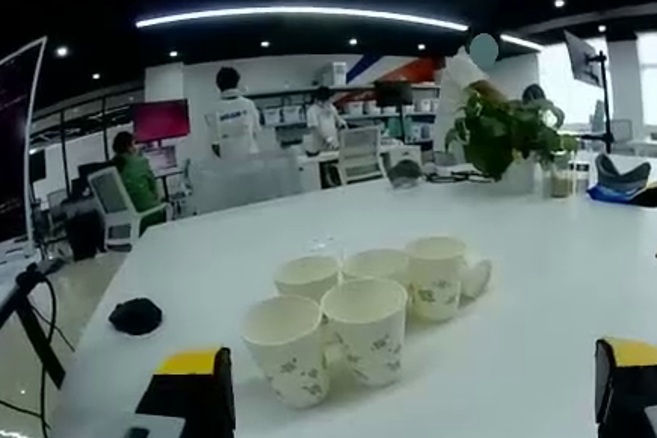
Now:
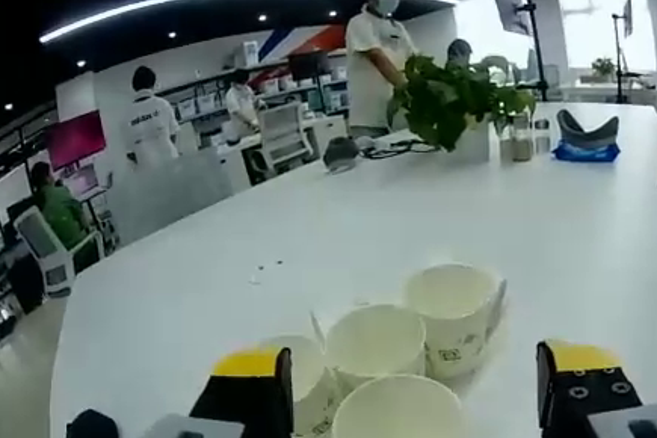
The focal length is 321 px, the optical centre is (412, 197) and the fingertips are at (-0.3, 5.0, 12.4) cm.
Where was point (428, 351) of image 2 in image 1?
[412, 290]
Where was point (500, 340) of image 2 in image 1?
[478, 307]
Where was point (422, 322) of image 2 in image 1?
[406, 259]
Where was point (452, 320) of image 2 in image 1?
[427, 261]
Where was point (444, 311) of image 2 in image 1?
[424, 255]
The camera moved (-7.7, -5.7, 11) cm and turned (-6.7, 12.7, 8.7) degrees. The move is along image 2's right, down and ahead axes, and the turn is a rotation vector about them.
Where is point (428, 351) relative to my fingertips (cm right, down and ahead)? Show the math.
Same point in image 1: (412, 290)
Lens distortion: too large to triangulate
Depth ≈ 24.0 cm
Right of the camera ≈ 1.3 cm
Down from the camera ≈ 12.5 cm
From the fingertips = (right, down, depth) - fingertips = (1.3, 12.5, 24.0) - (-0.3, 5.0, 12.4) = (1.6, 7.5, 11.6) cm
Is that point where the fingertips would close? no
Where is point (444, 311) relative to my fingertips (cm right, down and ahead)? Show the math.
Same point in image 1: (424, 255)
Lens distortion: small
Corrected for the turn = (424, 255) rotated by (6.7, -12.7, -8.7) degrees = (359, 220)
Shift in y = 220 - 311 = -91 px
Pixels from centre = 220 - 197 = 23 px
Depth = (focal length * move down - pixels from centre * move ahead) / shift = (321 * (-5.7) - 23 * 11) / (-91) = (-1829.7 - 253) / (-91) = -2082.7 / (-91) = 22.9 cm
Right of the camera ≈ 2.4 cm
Down from the camera ≈ 8.6 cm
From the fingertips = (right, down, depth) - fingertips = (2.4, 8.6, 22.9) - (-0.3, 5.0, 12.4) = (2.7, 3.6, 10.5) cm
Is that point where the fingertips would close? no
